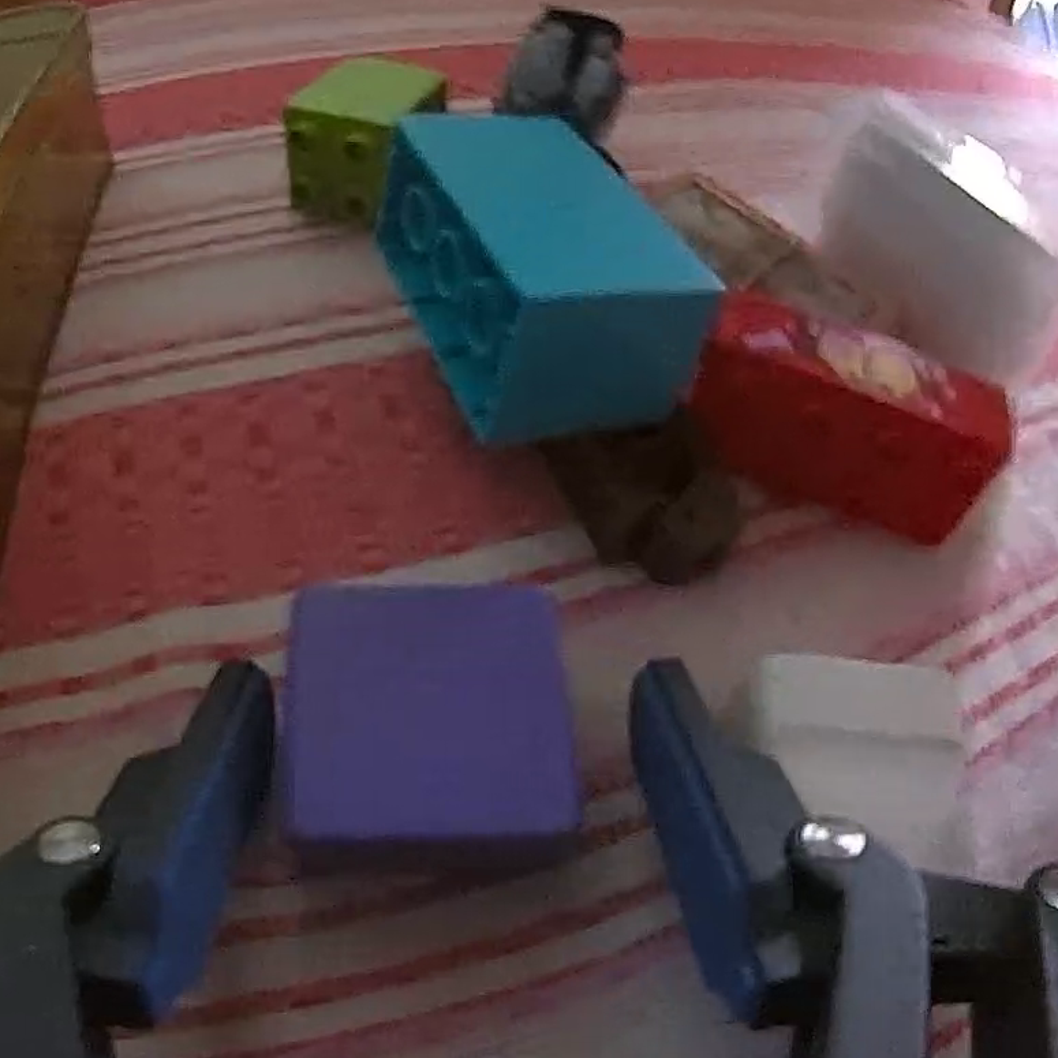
The z-distance from the camera to the purple block is 0.11 meters.
The turquoise brick seen at column 559, row 301 is approximately 0.05 meters in width.
Looking at the turquoise brick seen at column 559, row 301 and the green brick seen at column 339, row 123, the camera sits closer to the turquoise brick.
